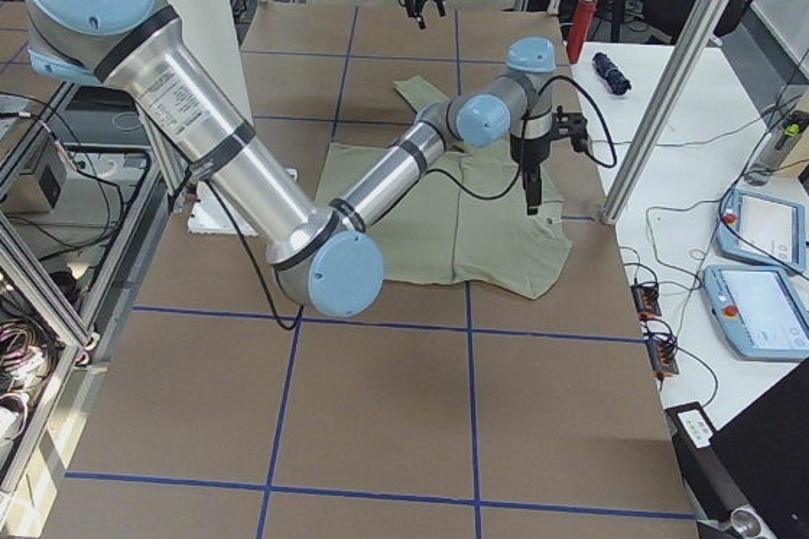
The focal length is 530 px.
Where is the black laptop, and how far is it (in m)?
(762, 486), 0.922 m
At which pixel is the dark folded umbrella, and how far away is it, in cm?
(619, 84), 196.9 cm
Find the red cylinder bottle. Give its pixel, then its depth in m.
(581, 22), 1.992 m
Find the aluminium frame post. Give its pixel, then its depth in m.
(671, 100), 1.136 m
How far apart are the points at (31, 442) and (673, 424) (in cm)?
196.1
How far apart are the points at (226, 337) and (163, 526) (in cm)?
42.6
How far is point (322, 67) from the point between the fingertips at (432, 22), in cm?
43.2
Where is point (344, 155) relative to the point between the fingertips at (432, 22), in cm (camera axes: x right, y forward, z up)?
-27.1, -5.6, -43.3
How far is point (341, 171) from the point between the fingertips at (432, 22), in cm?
57.5
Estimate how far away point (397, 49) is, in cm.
197.5
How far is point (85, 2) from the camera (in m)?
0.510
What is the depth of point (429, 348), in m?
1.205
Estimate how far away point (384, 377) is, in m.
1.161
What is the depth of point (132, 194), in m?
2.548
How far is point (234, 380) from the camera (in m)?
1.156
